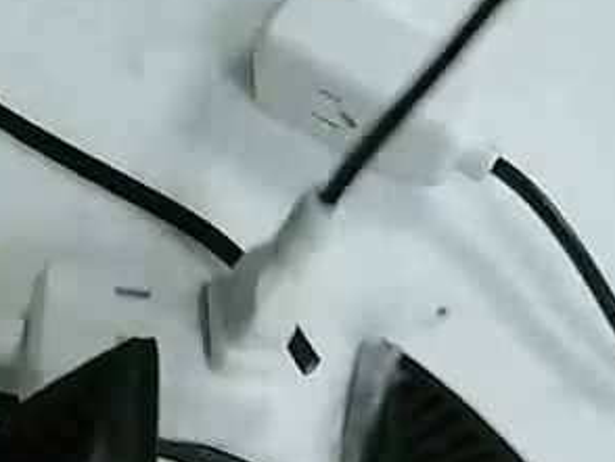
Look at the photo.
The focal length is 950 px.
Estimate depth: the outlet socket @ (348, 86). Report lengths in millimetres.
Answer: 202 mm
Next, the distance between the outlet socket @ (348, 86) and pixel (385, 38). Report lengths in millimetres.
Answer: 13 mm
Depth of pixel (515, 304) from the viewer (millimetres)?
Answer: 219 mm
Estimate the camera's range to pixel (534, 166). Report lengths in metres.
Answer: 0.231 m
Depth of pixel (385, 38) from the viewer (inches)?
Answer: 8.1 in
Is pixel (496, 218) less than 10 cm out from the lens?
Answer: no
